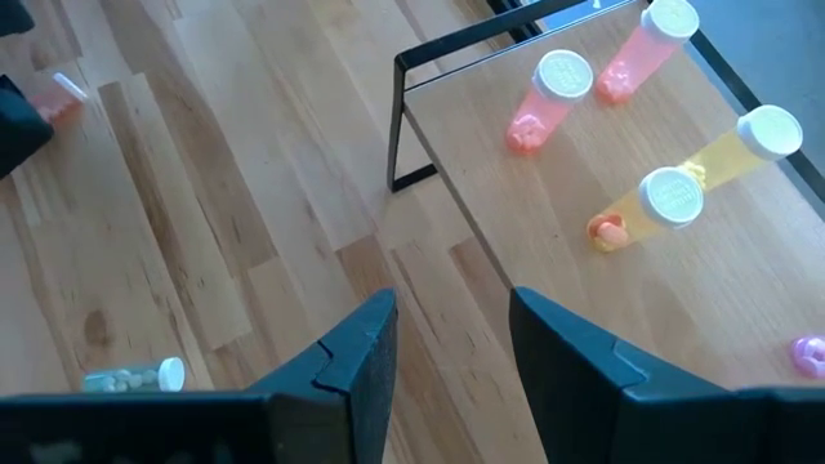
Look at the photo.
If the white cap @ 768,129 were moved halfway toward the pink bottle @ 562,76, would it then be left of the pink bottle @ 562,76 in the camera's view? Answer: No
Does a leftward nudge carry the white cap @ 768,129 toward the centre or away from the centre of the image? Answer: Toward the centre
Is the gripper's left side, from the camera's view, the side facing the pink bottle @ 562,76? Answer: No
